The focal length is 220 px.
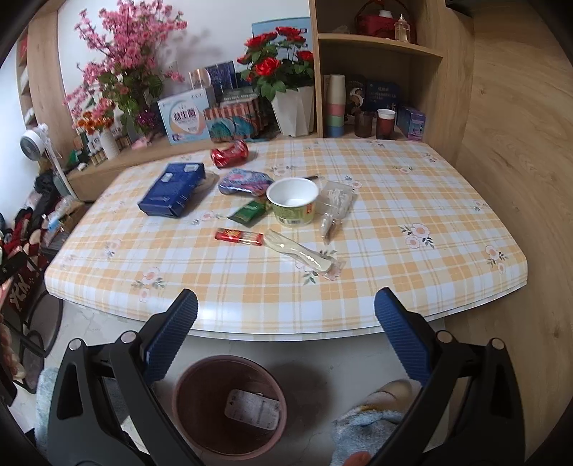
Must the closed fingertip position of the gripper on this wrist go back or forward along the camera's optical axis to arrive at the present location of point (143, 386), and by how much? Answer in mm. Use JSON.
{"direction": "back", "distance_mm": 88}

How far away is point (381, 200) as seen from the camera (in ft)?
1.371

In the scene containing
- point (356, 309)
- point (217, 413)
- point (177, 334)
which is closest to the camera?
point (177, 334)

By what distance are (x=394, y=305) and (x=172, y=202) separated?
43.3 cm

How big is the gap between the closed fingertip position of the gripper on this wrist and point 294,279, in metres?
0.180

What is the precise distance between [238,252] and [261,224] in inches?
2.87

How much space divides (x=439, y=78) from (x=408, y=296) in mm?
713

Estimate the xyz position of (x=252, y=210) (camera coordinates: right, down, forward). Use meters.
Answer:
(-0.063, -0.036, 0.399)

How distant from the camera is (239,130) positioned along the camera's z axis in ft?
2.473

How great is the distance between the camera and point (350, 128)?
2.619 feet

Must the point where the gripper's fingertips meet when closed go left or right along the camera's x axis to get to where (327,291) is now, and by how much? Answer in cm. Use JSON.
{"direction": "right", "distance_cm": 5.4}

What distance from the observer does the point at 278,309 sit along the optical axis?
0.275 meters

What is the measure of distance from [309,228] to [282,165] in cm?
24.5

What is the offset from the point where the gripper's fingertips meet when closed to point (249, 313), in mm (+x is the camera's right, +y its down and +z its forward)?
(-51, 75, 146)

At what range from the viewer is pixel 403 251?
0.320 meters

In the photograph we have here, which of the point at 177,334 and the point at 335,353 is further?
the point at 335,353

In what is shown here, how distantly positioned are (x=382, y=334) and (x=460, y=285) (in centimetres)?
50.6

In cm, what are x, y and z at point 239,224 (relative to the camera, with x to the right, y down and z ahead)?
(-8.7, -1.0, 39.8)

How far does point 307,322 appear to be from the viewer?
263 millimetres

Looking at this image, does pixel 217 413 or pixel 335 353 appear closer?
pixel 217 413

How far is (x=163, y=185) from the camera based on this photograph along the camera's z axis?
46.6 centimetres

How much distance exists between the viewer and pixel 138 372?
1.82 inches

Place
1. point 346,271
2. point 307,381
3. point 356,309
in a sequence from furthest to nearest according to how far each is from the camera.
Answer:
point 307,381, point 346,271, point 356,309

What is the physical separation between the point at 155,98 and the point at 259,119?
798 millimetres

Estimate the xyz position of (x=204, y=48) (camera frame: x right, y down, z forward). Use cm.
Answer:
(-42.8, -93.7, 79.3)

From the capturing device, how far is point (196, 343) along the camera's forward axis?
694 mm

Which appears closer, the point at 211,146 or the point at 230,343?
the point at 230,343
